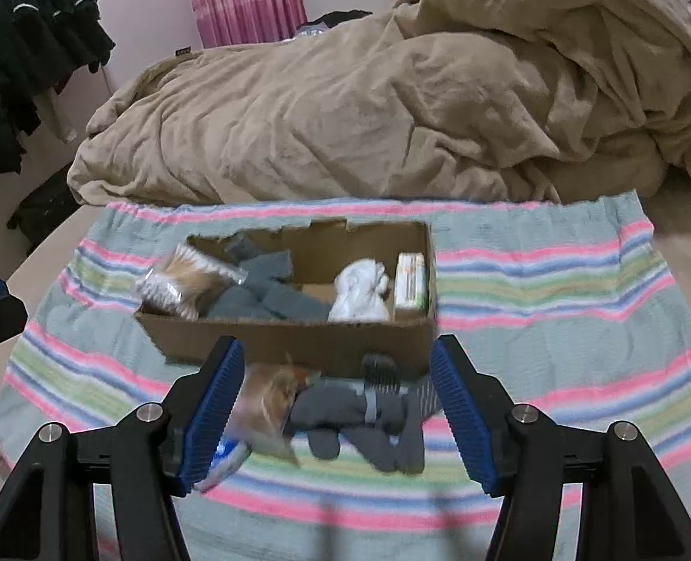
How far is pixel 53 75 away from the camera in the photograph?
1015 mm

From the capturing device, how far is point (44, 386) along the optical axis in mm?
323

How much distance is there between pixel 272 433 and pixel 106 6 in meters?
2.594

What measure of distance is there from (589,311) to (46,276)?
0.813 m

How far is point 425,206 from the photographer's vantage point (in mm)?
427

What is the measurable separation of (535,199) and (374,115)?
9.06 inches

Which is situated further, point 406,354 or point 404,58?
point 404,58

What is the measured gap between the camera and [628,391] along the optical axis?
0.231 m

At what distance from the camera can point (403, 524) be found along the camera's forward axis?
0.201 meters

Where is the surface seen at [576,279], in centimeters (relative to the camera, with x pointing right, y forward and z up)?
(24.0, 32.7, -0.4)

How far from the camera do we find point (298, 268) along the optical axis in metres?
0.367

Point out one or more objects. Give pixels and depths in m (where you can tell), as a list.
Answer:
- tissue pack (411, 281): 0.284 m
- brown cardboard box (295, 337): 0.256 m
- clear snack bag (266, 402)
- white rolled sock (361, 293): 0.303 m

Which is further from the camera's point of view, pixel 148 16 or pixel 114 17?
pixel 148 16

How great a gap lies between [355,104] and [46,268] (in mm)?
626

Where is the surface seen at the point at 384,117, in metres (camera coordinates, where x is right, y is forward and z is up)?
(0.048, 0.404, 0.194)

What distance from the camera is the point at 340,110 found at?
1.390ft

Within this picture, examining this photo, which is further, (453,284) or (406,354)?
(453,284)

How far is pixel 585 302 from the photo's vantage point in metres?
0.316
